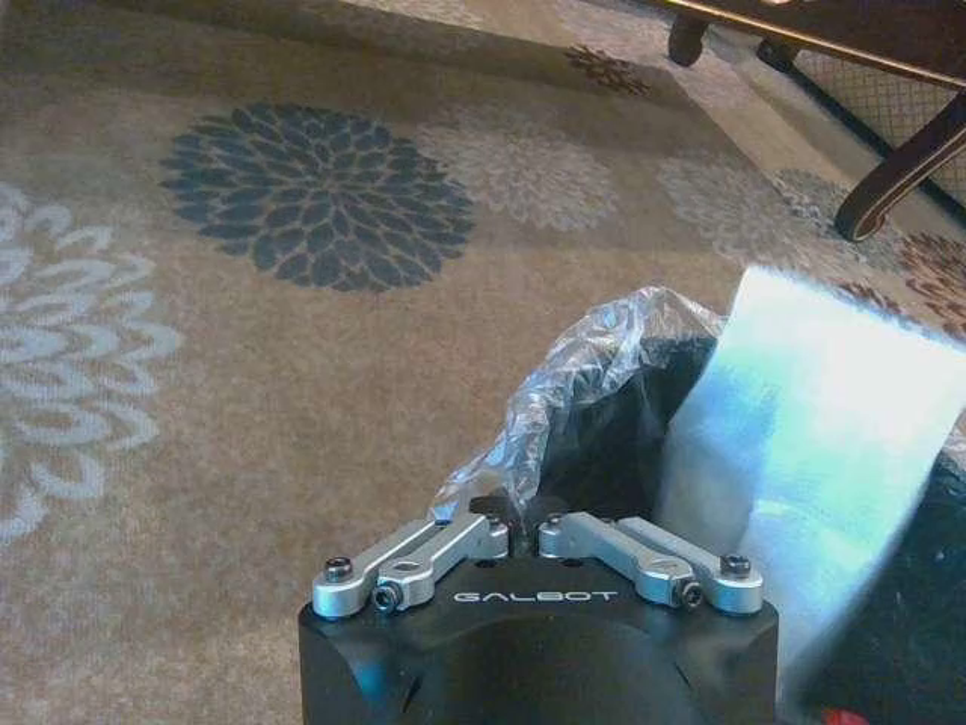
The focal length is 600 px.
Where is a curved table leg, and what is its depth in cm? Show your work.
Location: (941, 139)
Opposite edges: (893, 152), (920, 181)
Apparent span = sqrt((920 - 893)^2 + (181 - 152)^2) = 40 px
Physical span: about 7.3 cm
Distance = focal length * physical span / apparent span = 600 * 7.3 / 40 = 109.5 cm
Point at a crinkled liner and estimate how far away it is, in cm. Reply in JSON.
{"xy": [601, 351], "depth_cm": 25.5}
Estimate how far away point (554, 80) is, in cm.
121.4
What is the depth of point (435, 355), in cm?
63.3
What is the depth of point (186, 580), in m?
0.42
